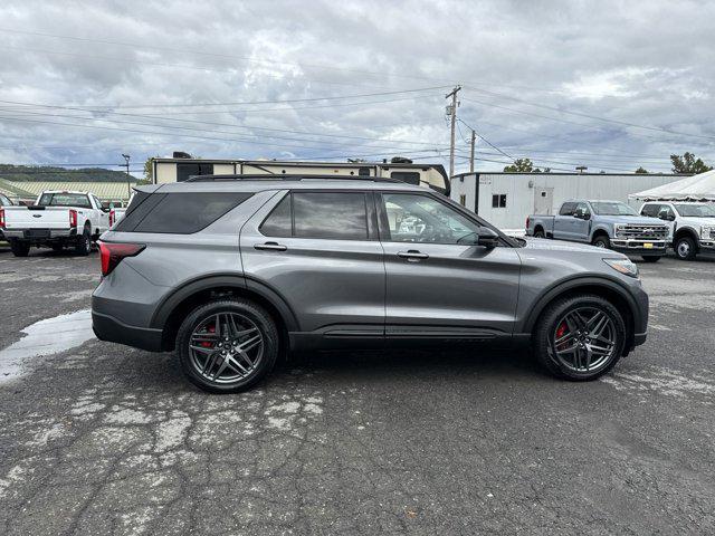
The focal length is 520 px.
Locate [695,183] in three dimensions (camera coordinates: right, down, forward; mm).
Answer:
(14497, -3618, 22297)

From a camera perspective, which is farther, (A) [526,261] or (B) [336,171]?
(B) [336,171]

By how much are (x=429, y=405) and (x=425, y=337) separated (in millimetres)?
549

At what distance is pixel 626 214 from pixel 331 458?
15389mm

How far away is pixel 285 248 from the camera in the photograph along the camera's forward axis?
4039 millimetres

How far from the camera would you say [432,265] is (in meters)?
4.15

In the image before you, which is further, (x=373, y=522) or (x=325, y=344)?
(x=325, y=344)

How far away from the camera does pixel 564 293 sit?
14.4 feet

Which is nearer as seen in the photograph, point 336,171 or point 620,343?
point 620,343

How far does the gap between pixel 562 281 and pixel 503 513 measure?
225cm

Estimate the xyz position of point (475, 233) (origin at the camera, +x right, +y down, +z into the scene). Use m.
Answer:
(0.97, -0.28, 4.28)

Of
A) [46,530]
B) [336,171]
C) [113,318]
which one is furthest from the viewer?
[336,171]

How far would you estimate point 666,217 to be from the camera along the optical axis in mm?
16766

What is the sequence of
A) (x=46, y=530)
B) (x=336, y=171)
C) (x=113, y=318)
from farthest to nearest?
(x=336, y=171) > (x=113, y=318) > (x=46, y=530)

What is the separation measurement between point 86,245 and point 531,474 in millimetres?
14954

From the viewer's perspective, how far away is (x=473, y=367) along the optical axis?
4781 mm

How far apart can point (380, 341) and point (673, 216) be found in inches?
632

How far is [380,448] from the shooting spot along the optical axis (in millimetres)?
3211

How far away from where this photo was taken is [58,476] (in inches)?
113

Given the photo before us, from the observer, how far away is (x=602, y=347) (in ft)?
14.6

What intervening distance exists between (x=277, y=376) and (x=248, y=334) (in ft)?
2.05

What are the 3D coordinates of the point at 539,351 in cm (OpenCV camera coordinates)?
(152, 70, 436)

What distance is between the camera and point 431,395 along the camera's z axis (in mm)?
4090
